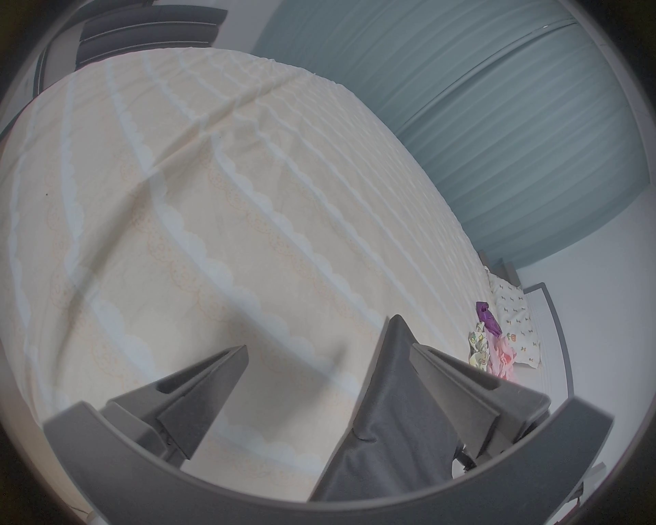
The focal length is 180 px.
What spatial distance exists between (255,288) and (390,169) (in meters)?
0.499

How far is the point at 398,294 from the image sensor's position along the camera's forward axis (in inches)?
9.38

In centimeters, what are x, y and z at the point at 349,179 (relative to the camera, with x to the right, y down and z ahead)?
(3.7, -13.9, 28.0)

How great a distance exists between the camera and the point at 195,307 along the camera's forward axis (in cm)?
9.8

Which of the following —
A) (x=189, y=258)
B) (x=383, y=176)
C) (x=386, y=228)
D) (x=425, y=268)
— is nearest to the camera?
(x=189, y=258)

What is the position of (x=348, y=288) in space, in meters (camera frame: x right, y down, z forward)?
(0.022, 0.028, 0.185)

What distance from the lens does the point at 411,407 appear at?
15.8 centimetres

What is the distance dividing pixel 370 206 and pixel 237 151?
0.693 feet

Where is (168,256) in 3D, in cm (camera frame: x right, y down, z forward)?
(-11.0, -0.4, 9.7)

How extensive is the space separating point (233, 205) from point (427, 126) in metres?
1.479

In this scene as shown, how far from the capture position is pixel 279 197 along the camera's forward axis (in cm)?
17.5

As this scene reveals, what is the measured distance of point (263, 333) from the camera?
0.391 feet

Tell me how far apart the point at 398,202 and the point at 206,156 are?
1.218ft

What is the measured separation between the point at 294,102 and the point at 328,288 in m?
0.396

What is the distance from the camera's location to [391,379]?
0.155 m

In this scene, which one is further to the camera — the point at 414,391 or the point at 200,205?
the point at 414,391

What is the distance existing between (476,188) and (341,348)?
158.4 centimetres

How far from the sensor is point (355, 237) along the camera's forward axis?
22.6 cm

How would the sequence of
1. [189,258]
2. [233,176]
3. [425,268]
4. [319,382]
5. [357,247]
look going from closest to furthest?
[189,258] → [319,382] → [233,176] → [357,247] → [425,268]

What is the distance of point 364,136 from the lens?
462 millimetres

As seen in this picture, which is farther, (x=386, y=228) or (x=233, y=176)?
(x=386, y=228)

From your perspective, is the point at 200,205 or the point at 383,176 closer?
the point at 200,205

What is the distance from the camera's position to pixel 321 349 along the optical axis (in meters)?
0.141
